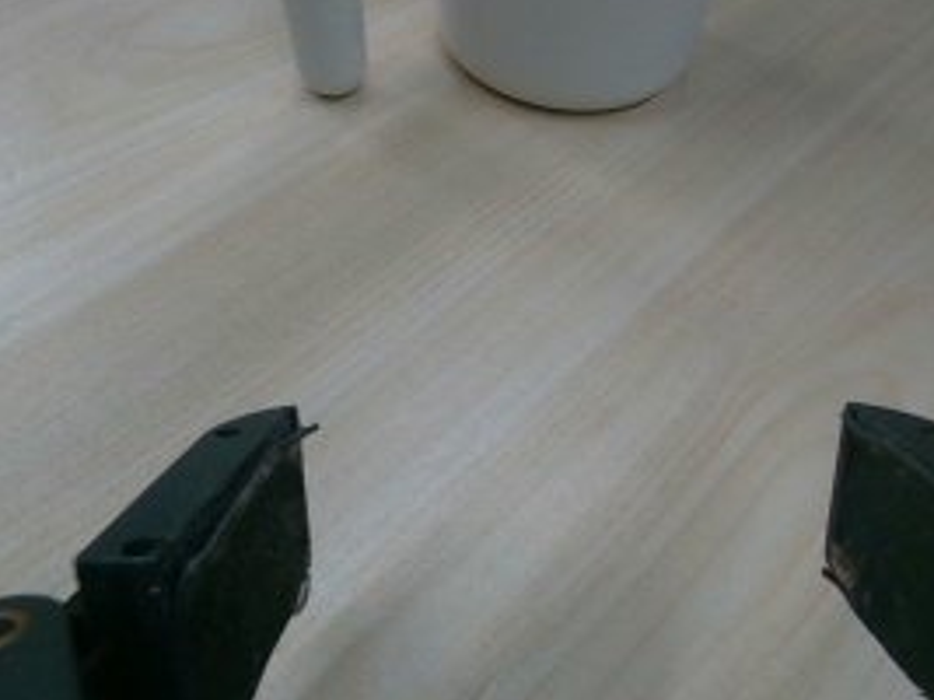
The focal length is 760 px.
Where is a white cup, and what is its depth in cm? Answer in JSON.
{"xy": [575, 40], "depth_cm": 17.5}
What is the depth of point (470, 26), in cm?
17.9
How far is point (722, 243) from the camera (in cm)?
17.5
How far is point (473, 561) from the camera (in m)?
0.129
